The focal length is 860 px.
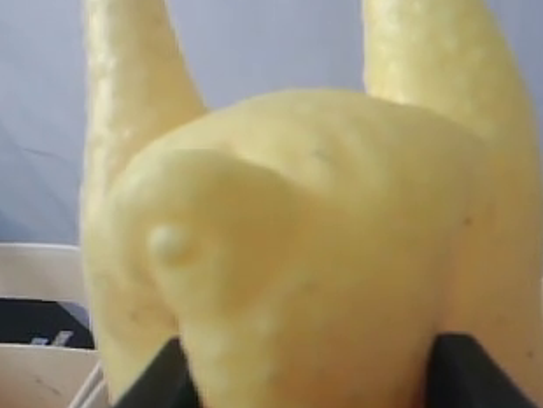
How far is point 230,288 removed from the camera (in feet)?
0.338

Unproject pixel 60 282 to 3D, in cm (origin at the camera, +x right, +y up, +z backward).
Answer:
(-8.3, -3.1, -34.8)

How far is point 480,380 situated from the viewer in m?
0.098

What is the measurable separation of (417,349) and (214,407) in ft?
0.089

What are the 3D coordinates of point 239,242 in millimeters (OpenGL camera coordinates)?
(-4, -5, -103)

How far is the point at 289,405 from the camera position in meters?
0.102

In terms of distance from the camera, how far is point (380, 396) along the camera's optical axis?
0.349 feet

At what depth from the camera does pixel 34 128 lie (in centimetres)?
55.7

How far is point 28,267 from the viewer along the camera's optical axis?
1.163 feet

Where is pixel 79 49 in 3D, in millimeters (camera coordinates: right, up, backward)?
(-108, 87, -493)

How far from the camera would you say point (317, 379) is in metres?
0.102

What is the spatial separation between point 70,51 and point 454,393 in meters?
0.435

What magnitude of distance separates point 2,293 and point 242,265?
0.286 metres

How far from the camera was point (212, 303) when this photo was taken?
0.340 feet

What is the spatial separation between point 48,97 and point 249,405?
45.9 cm

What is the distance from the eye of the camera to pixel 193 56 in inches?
18.11
